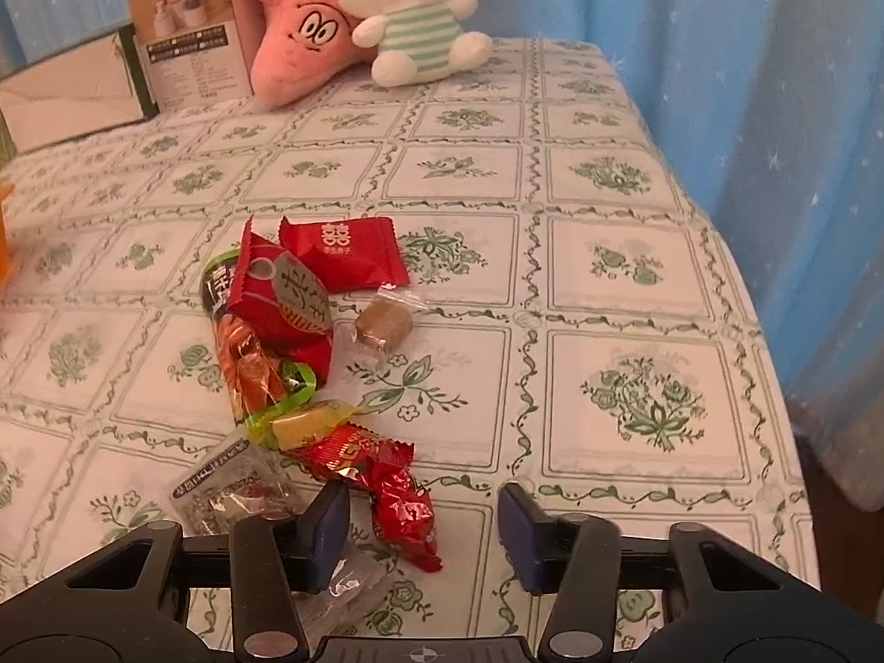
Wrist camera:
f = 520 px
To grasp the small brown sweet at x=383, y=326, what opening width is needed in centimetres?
Roughly 2.4 centimeters

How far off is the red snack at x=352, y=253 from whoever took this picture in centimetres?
Roughly 25.1 centimeters

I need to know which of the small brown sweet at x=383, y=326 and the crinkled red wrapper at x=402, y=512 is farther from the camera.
The small brown sweet

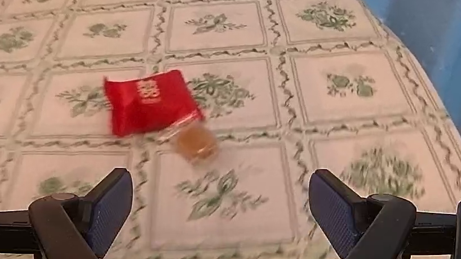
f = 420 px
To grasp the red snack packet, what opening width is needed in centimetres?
Roughly 3.7 centimeters

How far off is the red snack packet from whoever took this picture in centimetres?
Roughly 28.0 centimeters

